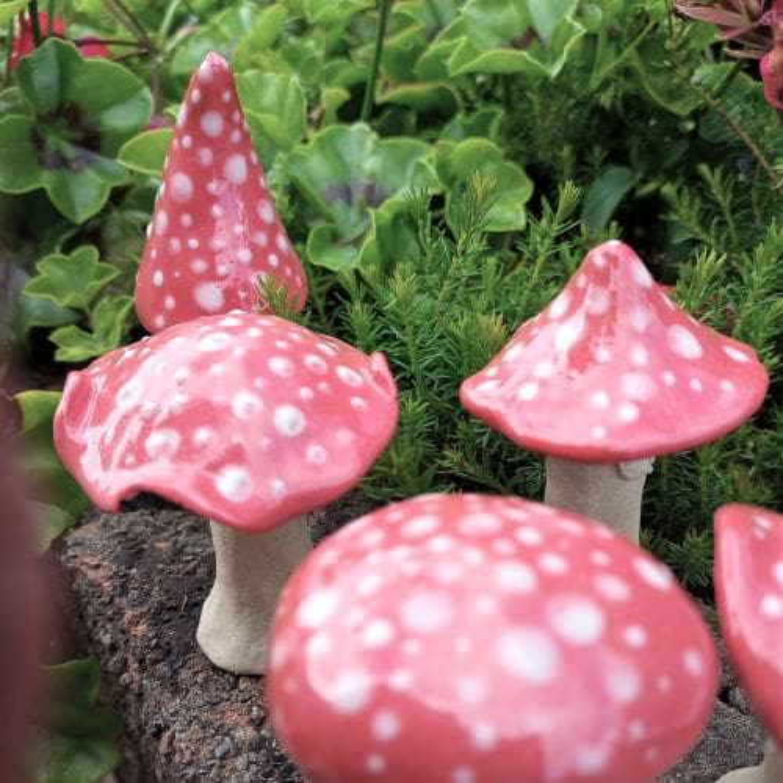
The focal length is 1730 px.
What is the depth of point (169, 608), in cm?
45.9
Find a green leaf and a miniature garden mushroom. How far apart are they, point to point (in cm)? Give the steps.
Green leaf: at (72, 127), depth ≈ 55.4 cm
Miniature garden mushroom: at (230, 447), depth ≈ 35.7 cm
Gap across the image ≈ 11.8 cm
Depth gap = 55.4 - 35.7 = 19.7 cm
Distance = √(gap across the image² + depth gap²) = √(11.8² + 19.7²) = 23.0 cm
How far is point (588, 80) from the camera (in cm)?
56.2
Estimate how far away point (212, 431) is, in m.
0.36
